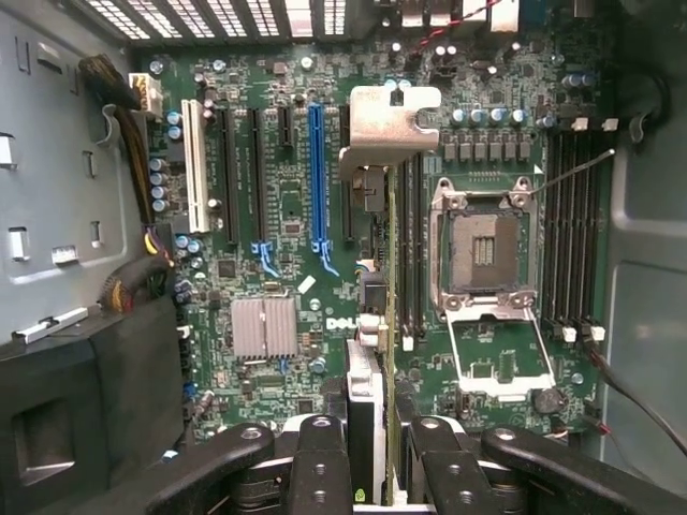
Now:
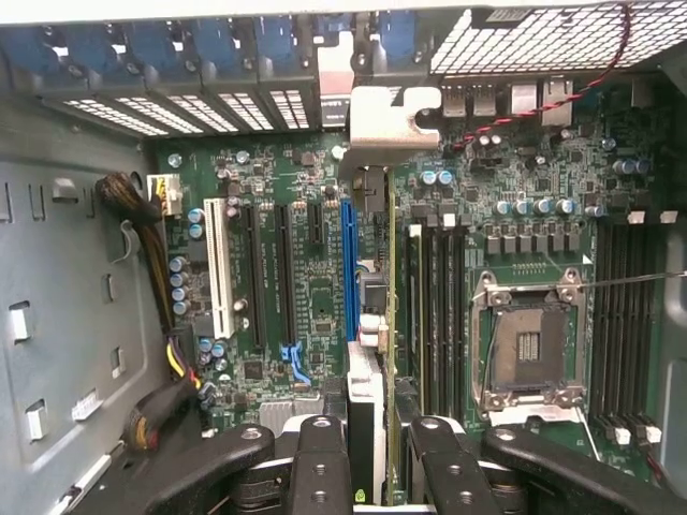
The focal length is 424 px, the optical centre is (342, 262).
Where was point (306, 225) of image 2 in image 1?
[277, 131]
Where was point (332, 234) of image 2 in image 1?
[301, 140]
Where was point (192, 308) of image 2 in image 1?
[171, 208]
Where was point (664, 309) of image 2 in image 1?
[610, 216]
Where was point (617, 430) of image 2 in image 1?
[565, 329]
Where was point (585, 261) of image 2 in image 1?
[536, 171]
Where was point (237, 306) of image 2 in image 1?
[212, 203]
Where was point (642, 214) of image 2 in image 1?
[586, 120]
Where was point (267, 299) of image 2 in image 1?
[240, 201]
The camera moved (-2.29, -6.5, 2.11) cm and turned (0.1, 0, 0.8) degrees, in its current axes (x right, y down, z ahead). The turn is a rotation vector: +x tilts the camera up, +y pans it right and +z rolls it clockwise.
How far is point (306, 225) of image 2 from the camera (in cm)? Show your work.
Same point in image 1: (277, 131)
Lens distortion: small
Corrected for the turn = (277, 131) rotated by (-0.1, 0, -0.8) degrees = (275, 133)
Disparity in y = 133 - 225 = -92 px
Pixels from centre = 133 - 262 = -129 px
Depth = (focal length × move down - pixels from centre × move ahead) / disparity = (424 × (-6.5) - (-129) × 2.11) / (-92) = (-2756 - (-272.19)) / (-92) = -2483.81 / (-92) = 27.0 cm
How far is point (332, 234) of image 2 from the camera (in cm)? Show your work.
Same point in image 1: (301, 140)
Lens distortion: small
Corrected for the turn = (301, 140) rotated by (-0.1, 0, -0.8) degrees = (299, 141)
Disparity in y = 141 - 234 = -93 px
Pixels from centre = 141 - 262 = -121 px
Depth = (focal length × move down - pixels from centre × move ahead) / disparity = (424 × (-6.5) - (-121) × 2.11) / (-93) = (-2756 - (-255.31)) / (-93) = -2500.69 / (-93) = 26.9 cm
